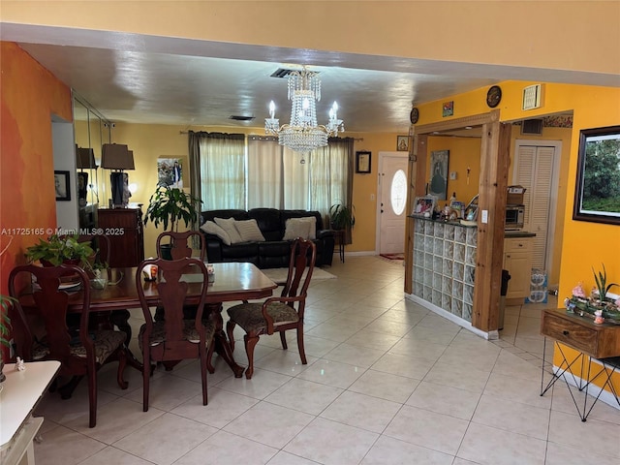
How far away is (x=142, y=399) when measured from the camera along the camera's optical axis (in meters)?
2.86

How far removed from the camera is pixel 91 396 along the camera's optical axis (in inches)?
99.9

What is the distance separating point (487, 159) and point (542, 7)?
210 centimetres

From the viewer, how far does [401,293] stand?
5.71m

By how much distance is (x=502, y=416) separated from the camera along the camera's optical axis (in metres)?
2.71

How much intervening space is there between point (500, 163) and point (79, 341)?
12.0 feet

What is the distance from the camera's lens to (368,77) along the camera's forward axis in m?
3.66

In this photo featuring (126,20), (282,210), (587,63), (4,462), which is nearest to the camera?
(4,462)

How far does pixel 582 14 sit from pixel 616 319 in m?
1.74

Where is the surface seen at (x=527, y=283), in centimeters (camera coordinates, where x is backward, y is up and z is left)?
(-507, -60, -259)

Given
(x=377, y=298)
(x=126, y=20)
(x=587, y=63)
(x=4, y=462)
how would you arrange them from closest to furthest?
(x=4, y=462) < (x=126, y=20) < (x=587, y=63) < (x=377, y=298)

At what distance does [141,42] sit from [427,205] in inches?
154

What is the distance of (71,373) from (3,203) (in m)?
1.07

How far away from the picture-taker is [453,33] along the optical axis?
6.42 ft

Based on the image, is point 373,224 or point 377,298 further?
point 373,224

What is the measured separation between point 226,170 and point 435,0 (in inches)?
227

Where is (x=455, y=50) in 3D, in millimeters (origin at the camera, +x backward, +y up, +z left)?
(-1962, 835, -670)

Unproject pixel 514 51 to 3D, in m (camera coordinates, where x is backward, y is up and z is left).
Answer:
(-2.02, 0.86, -0.97)

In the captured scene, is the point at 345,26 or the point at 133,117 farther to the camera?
the point at 133,117

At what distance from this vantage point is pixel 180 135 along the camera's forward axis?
7.16 meters

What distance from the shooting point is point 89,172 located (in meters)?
4.90

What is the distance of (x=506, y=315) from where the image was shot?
15.7 feet

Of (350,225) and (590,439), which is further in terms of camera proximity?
(350,225)
